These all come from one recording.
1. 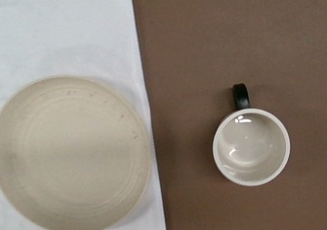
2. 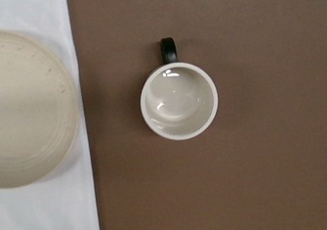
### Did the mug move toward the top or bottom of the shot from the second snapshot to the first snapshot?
bottom

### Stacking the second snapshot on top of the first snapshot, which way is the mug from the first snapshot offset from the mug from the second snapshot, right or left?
right

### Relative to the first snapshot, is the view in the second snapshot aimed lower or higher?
lower

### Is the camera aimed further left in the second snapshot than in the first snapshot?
no

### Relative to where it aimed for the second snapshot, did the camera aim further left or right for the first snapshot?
left

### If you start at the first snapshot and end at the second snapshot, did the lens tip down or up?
down

